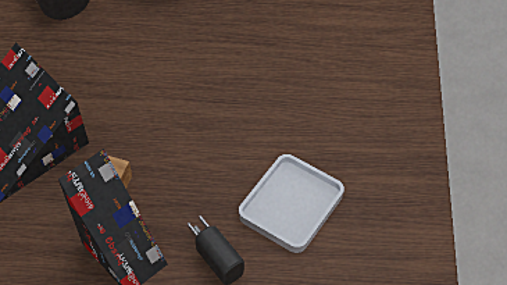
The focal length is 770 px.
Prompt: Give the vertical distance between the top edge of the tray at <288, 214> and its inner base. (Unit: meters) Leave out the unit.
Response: 0.008

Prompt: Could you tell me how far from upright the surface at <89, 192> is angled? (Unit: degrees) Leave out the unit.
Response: 33

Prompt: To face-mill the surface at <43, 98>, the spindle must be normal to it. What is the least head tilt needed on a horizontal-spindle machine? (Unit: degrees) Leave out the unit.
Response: 59

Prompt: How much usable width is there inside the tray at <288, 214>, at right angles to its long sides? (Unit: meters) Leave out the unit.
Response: 0.066

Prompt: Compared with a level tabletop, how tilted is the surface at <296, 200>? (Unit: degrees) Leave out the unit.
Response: 0

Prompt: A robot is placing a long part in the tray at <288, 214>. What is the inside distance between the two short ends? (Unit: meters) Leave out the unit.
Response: 0.078

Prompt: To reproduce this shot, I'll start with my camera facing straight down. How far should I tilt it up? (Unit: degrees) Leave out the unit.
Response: 36

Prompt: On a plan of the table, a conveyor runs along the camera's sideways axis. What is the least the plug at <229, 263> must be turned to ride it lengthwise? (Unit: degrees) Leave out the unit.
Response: 53

